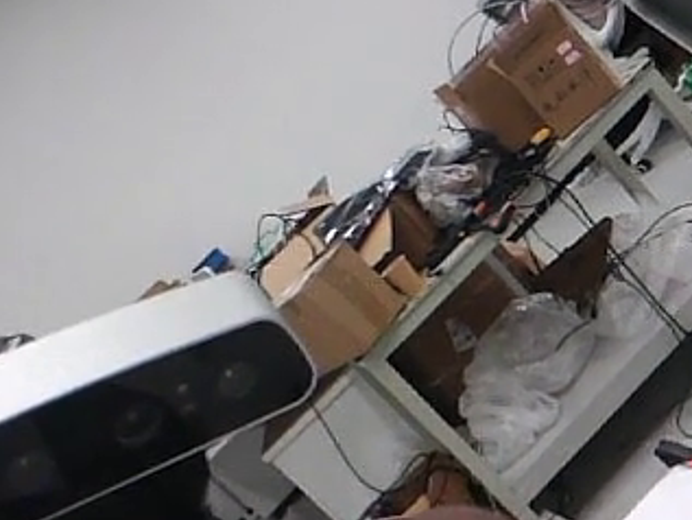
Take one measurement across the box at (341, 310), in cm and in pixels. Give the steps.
Actual span ≈ 22.0 cm
Endpoints: (304, 269), (372, 346)
Span in pixels = √((372 − 304)² + (346 − 269)²) = 103 px
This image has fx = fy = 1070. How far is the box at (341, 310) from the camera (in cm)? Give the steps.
Distance = focal length × actual span ÷ span in pixels = 1070 × 22.0 ÷ 103 = 228.5 cm
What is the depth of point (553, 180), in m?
2.399
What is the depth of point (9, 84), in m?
4.068
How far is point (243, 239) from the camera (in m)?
4.253
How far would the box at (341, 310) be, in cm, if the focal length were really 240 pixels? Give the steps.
Distance = focal length × actual span ÷ span in pixels = 240 × 22.0 ÷ 103 = 51.3 cm
